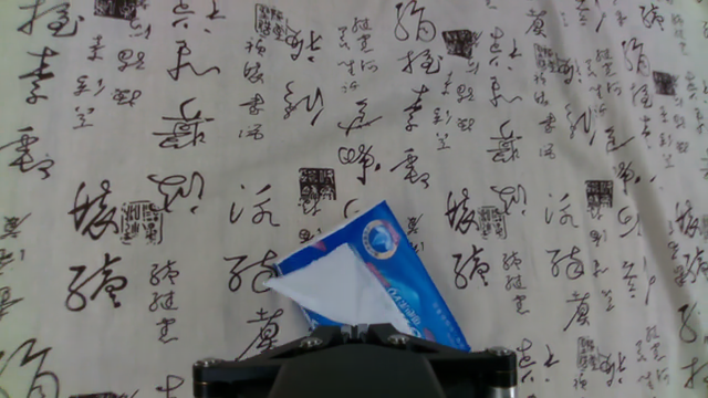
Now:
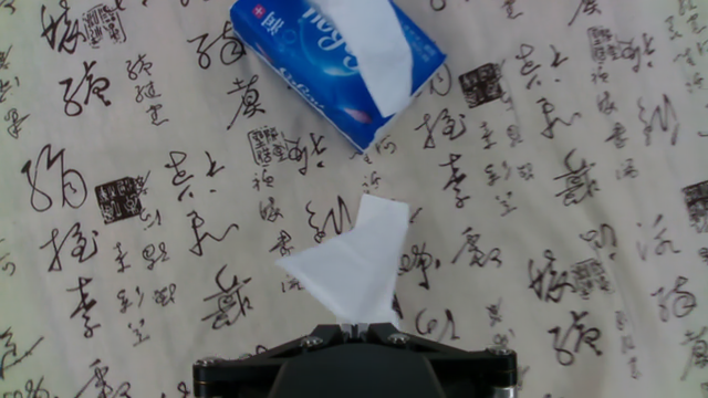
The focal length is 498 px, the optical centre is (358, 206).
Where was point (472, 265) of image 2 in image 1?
out of view
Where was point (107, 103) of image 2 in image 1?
[116, 304]
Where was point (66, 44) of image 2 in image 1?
[92, 227]
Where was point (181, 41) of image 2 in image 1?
[217, 256]
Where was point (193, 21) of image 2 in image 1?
[234, 239]
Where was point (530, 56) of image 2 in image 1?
[526, 352]
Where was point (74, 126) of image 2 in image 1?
[69, 322]
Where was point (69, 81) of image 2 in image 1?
[80, 267]
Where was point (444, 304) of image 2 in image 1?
out of view
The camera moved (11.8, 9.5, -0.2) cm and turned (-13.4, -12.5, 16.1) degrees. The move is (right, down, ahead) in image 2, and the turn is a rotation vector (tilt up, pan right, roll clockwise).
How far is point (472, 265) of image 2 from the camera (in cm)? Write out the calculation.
Same point in image 1: out of view, so can't triangulate
Depth ≈ 40.1 cm
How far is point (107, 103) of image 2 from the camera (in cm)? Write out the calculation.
Same point in image 1: (116, 304)
Lens distortion: small
Without the rotation = (116, 304) rotated by (13.4, 12.5, -16.1) degrees = (260, 227)
Disparity in x = 260 − 107 = 153 px
Pixels from centre = 260 − 358 = -98 px
Depth = (focal length × move right − pixels from centre × move ahead) ÷ disparity = (498 × 11.8 − (-98) × (-0.2)) ÷ 153 = (5876.4 − 19.6) ÷ 153 = 5856.8 ÷ 153 = 38.3 cm
